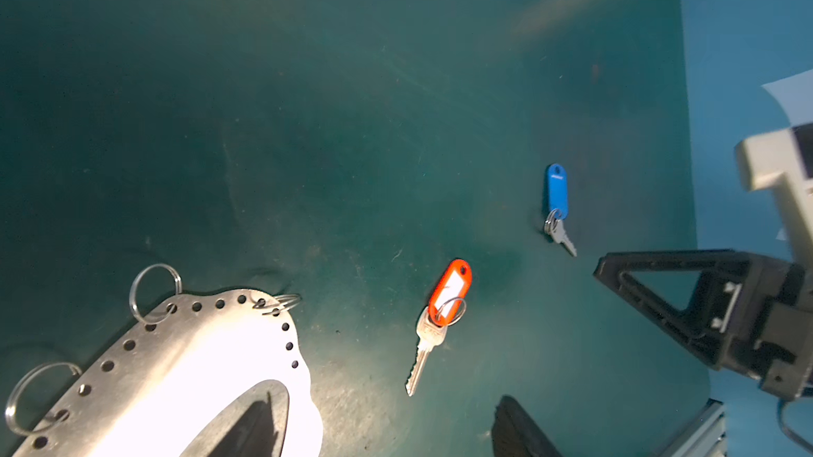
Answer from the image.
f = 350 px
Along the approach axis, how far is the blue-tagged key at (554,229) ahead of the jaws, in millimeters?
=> 212 mm
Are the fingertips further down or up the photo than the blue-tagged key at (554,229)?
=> down
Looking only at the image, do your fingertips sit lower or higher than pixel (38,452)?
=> higher
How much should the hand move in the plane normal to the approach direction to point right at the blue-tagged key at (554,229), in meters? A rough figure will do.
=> 0.16 m to the right; 0.06 m down
